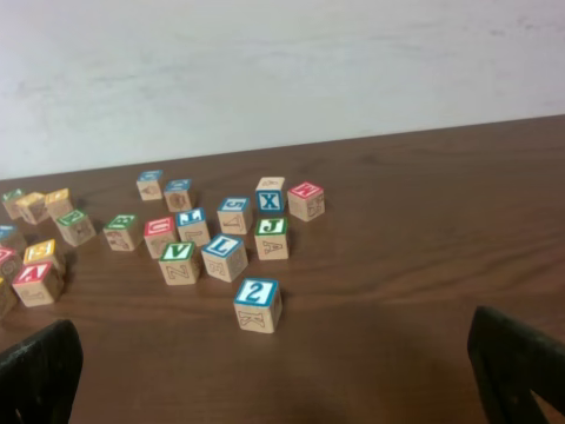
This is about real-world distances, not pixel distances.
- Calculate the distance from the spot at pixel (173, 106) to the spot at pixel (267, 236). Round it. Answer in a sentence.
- I'd say 0.33 m.
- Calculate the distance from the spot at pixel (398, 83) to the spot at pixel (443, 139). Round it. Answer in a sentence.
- I'd say 0.11 m.
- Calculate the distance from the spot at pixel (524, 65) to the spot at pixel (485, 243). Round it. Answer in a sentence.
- I'd say 0.33 m.
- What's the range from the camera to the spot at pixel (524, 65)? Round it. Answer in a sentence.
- Its depth is about 0.55 m.
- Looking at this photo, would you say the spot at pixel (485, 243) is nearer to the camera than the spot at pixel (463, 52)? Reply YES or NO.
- YES
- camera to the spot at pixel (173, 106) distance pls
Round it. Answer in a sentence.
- It's about 0.58 m away.
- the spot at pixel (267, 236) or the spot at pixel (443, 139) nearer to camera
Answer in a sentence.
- Pretty sure it's the spot at pixel (267, 236).
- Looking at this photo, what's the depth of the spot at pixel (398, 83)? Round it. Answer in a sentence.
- It's roughly 0.56 m from the lens.
